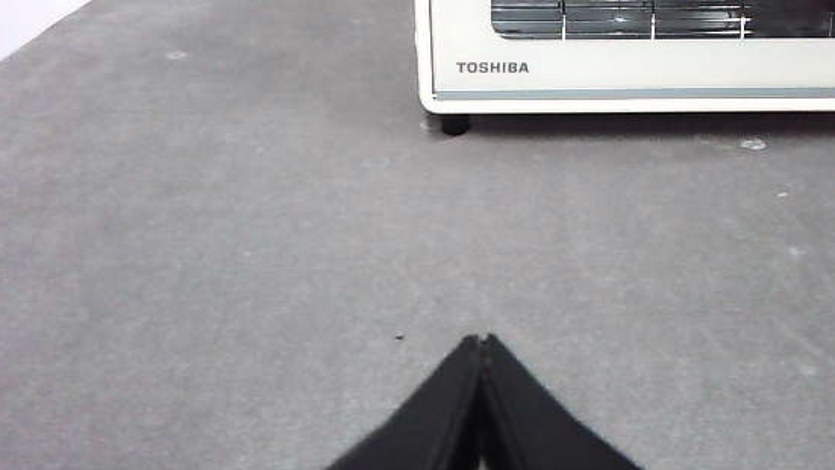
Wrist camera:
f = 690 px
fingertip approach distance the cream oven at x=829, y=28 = 286 millimetres
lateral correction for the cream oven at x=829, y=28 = Right
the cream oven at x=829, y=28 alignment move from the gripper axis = Right: 196 millimetres; up: 36 millimetres
